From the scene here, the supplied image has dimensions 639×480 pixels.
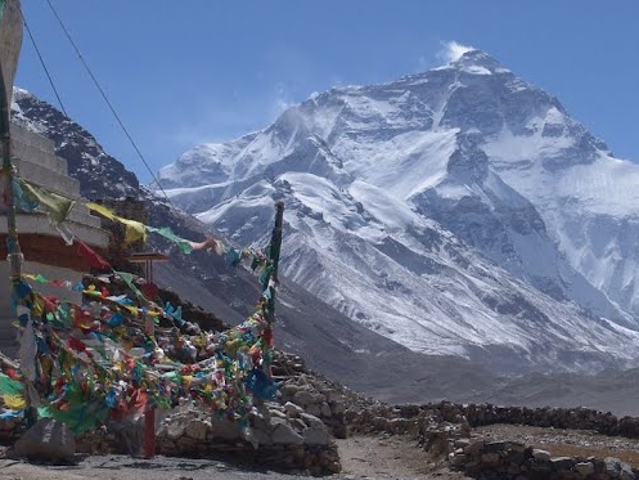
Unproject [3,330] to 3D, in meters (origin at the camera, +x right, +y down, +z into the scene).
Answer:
(-3.44, 0.98, 17.24)

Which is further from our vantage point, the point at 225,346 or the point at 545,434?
the point at 545,434

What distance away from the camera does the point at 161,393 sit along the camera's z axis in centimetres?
1375

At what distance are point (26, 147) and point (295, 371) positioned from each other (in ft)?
22.2

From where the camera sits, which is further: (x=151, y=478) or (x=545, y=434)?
(x=545, y=434)

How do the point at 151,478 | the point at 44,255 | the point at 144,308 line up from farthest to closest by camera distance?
the point at 44,255, the point at 144,308, the point at 151,478

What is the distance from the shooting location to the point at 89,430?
13443mm

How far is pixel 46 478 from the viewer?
11509mm

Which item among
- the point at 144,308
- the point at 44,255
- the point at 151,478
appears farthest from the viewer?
the point at 44,255

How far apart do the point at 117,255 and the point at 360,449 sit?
8.24 metres

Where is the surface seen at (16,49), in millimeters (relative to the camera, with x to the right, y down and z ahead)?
(-3857, -2420, 19999)

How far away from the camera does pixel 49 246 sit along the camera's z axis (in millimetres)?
17848

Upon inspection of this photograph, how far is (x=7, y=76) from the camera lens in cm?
1984

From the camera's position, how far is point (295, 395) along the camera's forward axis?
17.3 metres

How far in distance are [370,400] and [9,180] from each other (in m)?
15.0

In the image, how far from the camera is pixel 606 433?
21589mm

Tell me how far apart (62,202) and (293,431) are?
2.93 m

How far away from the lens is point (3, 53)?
778 inches

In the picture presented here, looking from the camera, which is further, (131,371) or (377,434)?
(377,434)

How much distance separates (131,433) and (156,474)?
1852 millimetres

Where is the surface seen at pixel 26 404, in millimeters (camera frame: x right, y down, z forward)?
(-2447, 1372, 13265)

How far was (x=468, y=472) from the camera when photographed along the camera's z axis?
50.9ft

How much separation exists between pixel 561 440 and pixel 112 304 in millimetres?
7294
